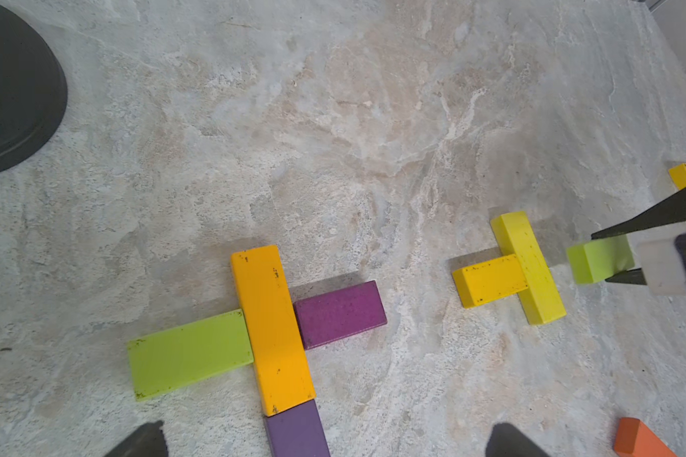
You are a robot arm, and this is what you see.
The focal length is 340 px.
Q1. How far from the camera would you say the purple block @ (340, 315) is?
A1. 0.212 meters

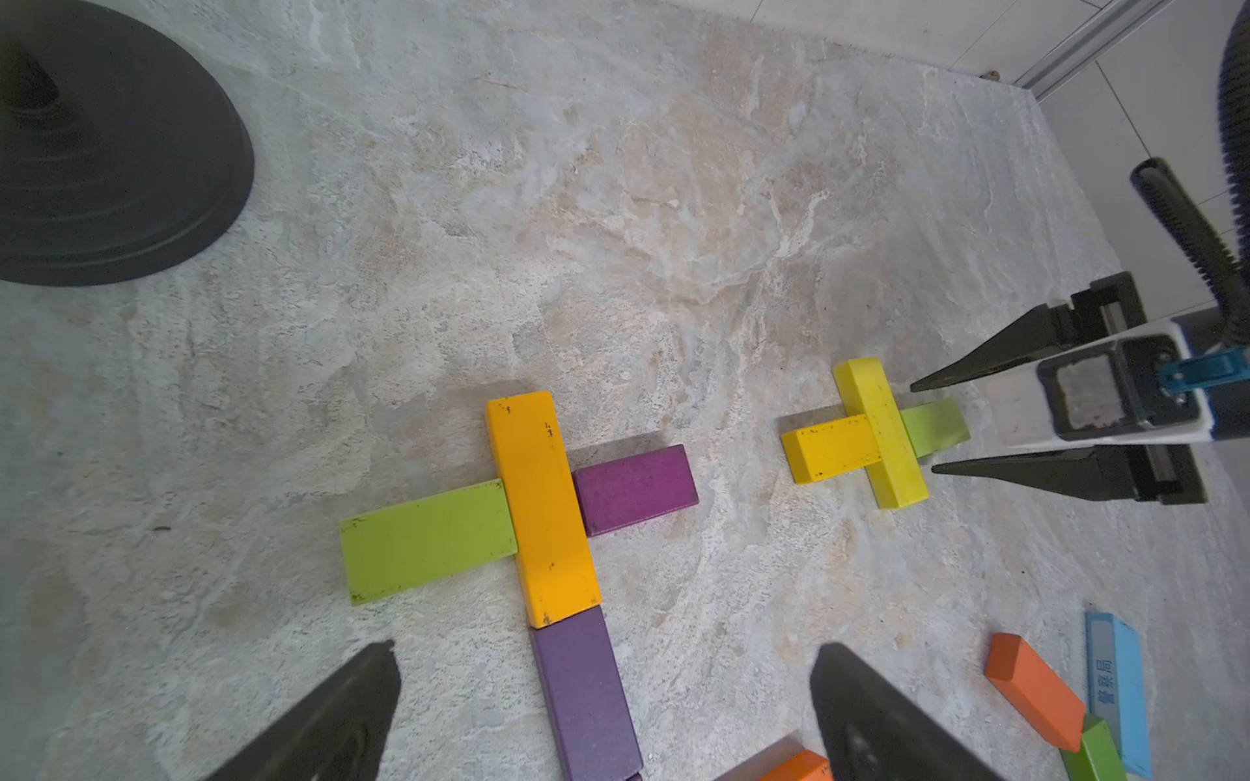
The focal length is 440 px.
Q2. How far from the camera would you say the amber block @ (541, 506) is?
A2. 0.182 meters

